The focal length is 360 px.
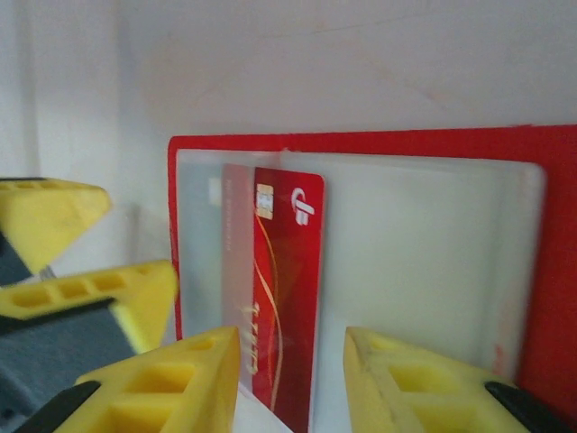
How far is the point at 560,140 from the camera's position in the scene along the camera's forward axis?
0.07m

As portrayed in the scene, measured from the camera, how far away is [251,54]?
134mm

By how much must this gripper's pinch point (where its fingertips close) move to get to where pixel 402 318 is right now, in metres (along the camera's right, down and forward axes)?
(0.030, -0.006, 0.001)

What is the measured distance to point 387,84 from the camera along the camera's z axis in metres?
0.09

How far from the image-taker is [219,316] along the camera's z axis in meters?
0.16

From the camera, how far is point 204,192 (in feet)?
0.54

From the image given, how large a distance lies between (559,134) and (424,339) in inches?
2.19

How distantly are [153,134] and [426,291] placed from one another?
6.91 inches

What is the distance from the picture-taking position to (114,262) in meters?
0.29

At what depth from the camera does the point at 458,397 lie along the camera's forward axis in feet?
0.20

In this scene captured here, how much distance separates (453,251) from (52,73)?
471 millimetres

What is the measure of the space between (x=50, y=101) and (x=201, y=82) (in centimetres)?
36.6

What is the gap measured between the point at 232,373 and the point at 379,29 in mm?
95

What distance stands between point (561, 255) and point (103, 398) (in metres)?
0.09

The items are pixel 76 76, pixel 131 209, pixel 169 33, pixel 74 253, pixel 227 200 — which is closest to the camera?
pixel 227 200

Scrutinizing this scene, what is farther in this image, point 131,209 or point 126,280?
point 131,209

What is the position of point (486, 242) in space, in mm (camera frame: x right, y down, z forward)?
(44, 6, 78)

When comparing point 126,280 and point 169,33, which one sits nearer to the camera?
point 126,280

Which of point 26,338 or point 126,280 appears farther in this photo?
point 126,280

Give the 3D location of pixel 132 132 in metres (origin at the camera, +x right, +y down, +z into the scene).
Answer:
(-0.101, -0.055, 0.231)

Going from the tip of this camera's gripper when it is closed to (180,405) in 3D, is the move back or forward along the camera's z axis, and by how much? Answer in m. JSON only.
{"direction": "back", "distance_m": 0.037}

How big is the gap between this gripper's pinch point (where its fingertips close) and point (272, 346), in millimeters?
45

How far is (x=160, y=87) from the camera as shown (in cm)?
19.4

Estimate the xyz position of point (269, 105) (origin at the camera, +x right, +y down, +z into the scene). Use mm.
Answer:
(-6, -40, 128)

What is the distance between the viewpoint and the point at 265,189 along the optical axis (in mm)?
130

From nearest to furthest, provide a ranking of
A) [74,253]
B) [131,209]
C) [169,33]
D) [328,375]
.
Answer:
[328,375]
[169,33]
[131,209]
[74,253]

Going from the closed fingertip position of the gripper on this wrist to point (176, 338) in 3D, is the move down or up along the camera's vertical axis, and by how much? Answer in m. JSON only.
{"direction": "down", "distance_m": 0.038}
